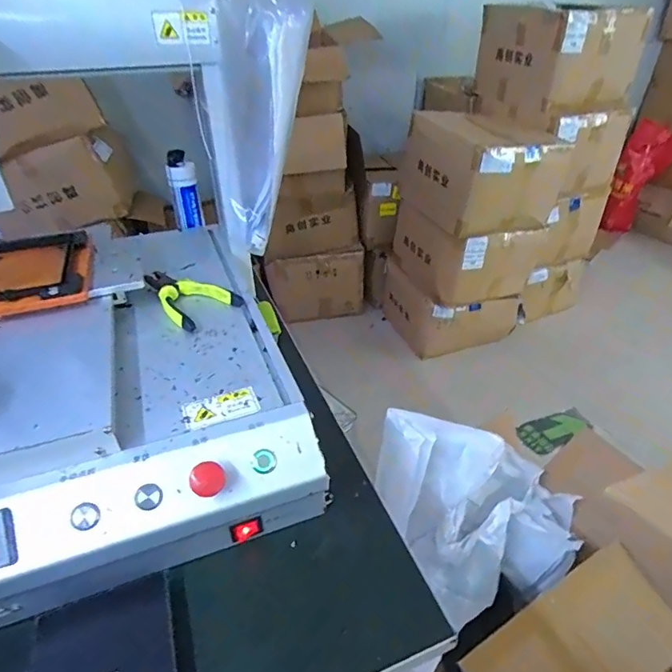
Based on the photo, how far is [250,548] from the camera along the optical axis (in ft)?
1.559

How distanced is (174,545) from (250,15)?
0.566m

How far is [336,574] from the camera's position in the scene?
1.566 ft

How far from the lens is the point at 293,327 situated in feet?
7.279

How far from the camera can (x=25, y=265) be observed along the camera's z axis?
2.130ft

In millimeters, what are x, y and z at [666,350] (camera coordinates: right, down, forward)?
(1227, 55, 1752)

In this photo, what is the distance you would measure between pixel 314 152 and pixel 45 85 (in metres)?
0.866

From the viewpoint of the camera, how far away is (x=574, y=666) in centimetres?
64.1

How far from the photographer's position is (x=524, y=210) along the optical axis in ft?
5.306

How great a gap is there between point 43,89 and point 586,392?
6.656 feet

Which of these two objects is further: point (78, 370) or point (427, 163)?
point (427, 163)

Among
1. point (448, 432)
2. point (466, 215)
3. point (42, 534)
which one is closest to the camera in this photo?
point (42, 534)

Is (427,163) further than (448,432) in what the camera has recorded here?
Yes

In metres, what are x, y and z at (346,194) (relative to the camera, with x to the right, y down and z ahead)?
(0.046, -0.596, 2.016)

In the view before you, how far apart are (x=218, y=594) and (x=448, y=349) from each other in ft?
5.264

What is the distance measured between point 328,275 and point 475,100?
3.075 ft

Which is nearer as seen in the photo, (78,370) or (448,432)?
(78,370)

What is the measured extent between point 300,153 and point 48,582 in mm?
1675

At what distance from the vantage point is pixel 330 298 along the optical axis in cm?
224.7

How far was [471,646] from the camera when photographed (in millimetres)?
654

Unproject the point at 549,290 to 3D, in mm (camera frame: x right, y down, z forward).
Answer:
(945, -200, 2104)

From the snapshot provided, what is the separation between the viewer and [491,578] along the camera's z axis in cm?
76.3

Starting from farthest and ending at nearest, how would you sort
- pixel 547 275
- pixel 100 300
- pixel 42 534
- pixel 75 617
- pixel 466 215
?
pixel 547 275 → pixel 466 215 → pixel 100 300 → pixel 75 617 → pixel 42 534
